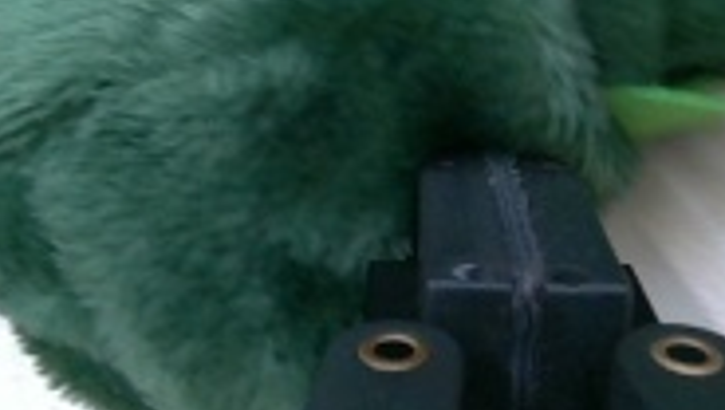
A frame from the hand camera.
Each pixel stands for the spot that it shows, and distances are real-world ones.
How much distance lies between the spot at (171, 325) and the spot at (561, 356), point to point?
~4.1 cm

How much distance lies between the spot at (529, 305) and the spot at (403, 25), point to point?
~3.4 cm

How much distance lies between the spot at (439, 258) and the spot at (214, 380), point to point?
~3.0 cm

What's the distance to the spot at (403, 25) from the camera position?
~9.1 cm

How much distance separates the camera from the spot at (439, 258)?
~7.9 cm

Depth reading at the spot at (529, 305)?
~7.5 cm

distance camera the spot at (561, 356)
~7.6 cm

Say the depth of the spot at (171, 325).
~9.2 cm

